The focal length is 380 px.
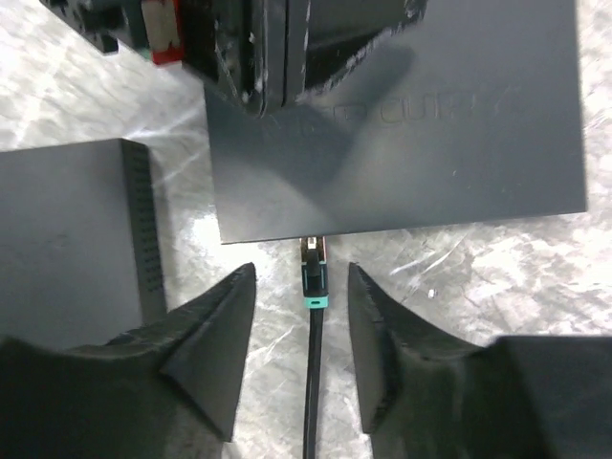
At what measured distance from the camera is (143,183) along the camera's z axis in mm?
189

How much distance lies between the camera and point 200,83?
0.19 m

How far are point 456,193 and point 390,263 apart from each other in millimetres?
49

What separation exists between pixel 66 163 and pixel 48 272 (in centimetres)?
5.3

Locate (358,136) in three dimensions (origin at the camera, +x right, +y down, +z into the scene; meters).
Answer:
(0.019, -0.039, 0.161)

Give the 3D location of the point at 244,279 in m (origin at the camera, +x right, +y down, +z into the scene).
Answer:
(-0.023, 0.018, 0.126)

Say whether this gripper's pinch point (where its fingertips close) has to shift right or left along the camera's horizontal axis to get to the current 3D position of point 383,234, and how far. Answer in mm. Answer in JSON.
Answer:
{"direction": "right", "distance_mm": 41}

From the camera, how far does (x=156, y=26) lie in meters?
0.08

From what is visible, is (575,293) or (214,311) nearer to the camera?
(214,311)

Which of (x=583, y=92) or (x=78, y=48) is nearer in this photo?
(x=583, y=92)

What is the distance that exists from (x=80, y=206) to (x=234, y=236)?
2.93 inches

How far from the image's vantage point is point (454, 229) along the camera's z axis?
0.607ft

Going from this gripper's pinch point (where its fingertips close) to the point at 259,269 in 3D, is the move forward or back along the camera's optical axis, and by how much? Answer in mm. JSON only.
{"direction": "forward", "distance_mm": 46}

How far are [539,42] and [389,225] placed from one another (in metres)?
0.10

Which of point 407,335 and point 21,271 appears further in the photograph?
point 21,271

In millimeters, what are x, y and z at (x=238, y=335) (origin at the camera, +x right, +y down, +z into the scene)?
(-24, 34, 119)

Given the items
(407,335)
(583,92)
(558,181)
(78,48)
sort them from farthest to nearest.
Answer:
(78,48), (583,92), (558,181), (407,335)

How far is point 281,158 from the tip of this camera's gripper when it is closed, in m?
0.05

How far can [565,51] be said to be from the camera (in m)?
0.15

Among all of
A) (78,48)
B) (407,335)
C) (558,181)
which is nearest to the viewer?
(407,335)

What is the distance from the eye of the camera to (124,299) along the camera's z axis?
177mm

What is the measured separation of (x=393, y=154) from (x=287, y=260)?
75 mm

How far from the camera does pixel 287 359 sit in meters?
0.20

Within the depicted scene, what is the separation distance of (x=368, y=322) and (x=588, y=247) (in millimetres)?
151

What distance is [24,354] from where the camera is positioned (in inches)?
1.47

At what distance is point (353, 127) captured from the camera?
6.35 inches

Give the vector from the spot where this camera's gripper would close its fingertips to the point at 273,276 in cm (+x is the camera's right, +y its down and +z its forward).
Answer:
(-1.5, 0.7, 4.6)
